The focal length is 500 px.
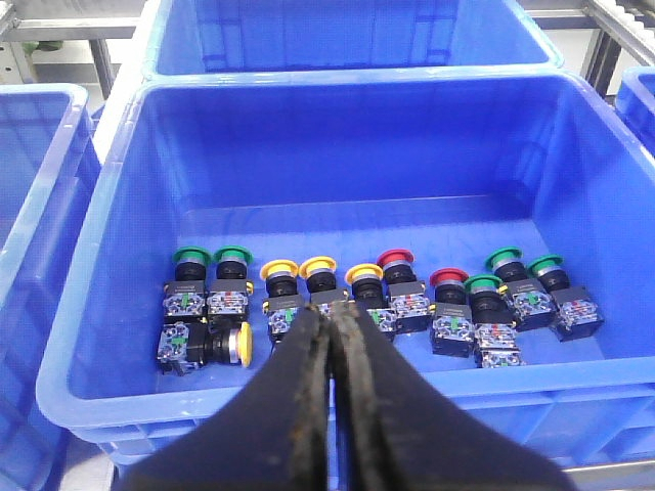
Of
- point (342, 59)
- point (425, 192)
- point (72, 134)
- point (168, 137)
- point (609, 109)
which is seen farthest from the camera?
point (342, 59)

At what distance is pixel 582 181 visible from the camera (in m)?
0.474

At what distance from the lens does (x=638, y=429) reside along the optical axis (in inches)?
13.52

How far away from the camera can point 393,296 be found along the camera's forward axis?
46.7cm

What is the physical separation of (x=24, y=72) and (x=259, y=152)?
0.850m

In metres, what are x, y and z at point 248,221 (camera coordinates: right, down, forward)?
(-0.090, -0.001, 0.563)

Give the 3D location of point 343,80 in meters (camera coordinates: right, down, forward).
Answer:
(0.014, -0.135, 0.478)

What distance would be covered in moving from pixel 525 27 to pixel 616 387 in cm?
43.1

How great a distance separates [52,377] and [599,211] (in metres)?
0.439

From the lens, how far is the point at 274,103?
484mm

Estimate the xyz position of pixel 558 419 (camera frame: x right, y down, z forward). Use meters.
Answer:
(0.146, 0.125, 0.321)

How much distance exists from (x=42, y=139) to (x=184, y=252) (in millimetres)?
174

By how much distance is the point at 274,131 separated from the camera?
50.7cm

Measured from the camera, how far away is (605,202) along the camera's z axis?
0.443 meters

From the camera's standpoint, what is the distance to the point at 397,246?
545 millimetres

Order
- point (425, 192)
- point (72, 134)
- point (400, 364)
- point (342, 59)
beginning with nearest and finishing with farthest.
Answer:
1. point (400, 364)
2. point (72, 134)
3. point (425, 192)
4. point (342, 59)

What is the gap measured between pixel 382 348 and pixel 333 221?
47.6 centimetres

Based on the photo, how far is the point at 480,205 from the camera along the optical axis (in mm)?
591

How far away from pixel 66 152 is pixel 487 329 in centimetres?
37.7

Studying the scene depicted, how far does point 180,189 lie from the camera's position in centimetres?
54.3

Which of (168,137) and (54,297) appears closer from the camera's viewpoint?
(54,297)

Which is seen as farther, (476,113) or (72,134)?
(476,113)

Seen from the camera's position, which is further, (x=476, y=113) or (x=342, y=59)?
(x=342, y=59)
